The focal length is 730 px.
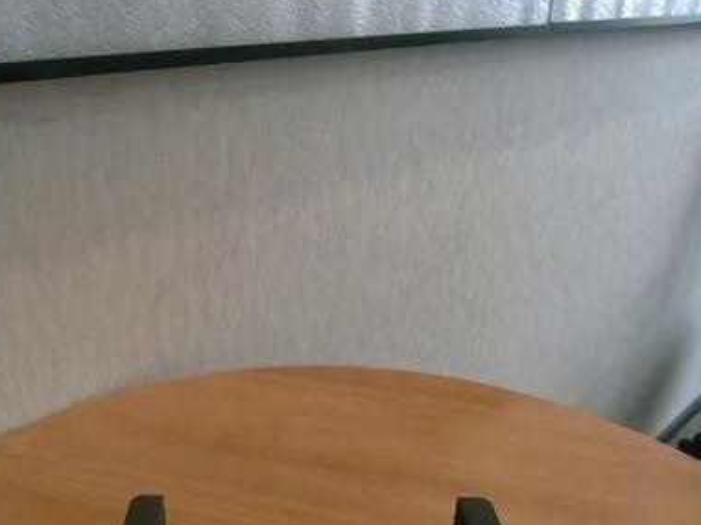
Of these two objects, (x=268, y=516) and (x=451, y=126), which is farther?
(x=451, y=126)

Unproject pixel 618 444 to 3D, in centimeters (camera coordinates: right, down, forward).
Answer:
(18.4, 12.6, 51.1)

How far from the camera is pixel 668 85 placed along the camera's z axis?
123.3cm

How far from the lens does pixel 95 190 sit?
495 mm

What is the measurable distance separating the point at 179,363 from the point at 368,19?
0.328 meters

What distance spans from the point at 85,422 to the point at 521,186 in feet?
2.118

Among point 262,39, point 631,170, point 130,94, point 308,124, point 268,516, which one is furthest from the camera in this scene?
point 631,170

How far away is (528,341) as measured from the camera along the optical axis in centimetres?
110.8

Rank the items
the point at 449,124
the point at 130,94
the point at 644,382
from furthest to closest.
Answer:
the point at 644,382 > the point at 449,124 > the point at 130,94

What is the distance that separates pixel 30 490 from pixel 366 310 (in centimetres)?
42.4

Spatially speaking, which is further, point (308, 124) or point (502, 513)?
point (308, 124)

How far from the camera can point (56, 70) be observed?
426mm

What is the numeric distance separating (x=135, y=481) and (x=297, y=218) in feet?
0.971

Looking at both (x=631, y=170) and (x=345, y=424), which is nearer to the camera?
(x=345, y=424)

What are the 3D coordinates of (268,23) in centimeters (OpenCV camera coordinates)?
(-6.2, -17.5, 54.7)

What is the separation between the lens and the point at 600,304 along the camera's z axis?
1.287 meters

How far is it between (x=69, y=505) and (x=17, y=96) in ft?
0.835

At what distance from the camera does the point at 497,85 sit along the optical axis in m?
0.850

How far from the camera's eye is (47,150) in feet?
1.508

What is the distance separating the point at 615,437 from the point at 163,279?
35.2 cm

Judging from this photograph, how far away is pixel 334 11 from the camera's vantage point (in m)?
0.597

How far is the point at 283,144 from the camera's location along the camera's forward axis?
2.041ft

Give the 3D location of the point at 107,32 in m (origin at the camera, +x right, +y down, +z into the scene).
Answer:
(-0.151, -0.143, 0.451)
